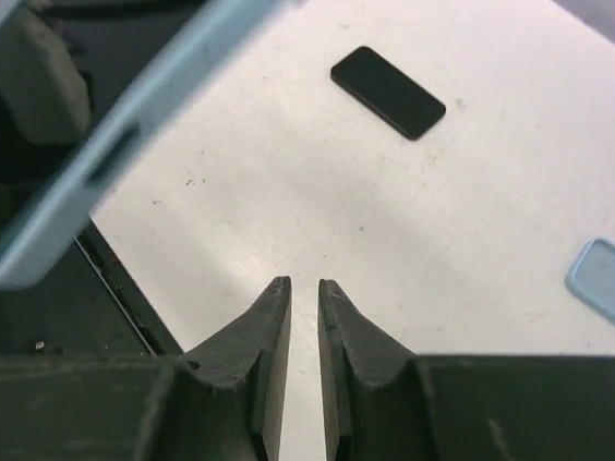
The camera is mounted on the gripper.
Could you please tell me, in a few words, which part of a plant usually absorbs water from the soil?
The roots
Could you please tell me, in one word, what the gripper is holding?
Nothing
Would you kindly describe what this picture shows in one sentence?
A dark two-fingered gripper is over a scuffed white surface with a flat black rounded rectangle on it, a light blue-grey edged object at the right, and a blurry pale frame close to the camera at the upper left.
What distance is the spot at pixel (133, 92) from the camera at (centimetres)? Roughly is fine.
10 cm
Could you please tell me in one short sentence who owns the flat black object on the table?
I'm sorry, but the photo can't show who owns it.
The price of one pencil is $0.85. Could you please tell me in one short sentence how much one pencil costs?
One pencil costs $0.85.
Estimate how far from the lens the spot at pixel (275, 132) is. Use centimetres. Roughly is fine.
52 cm
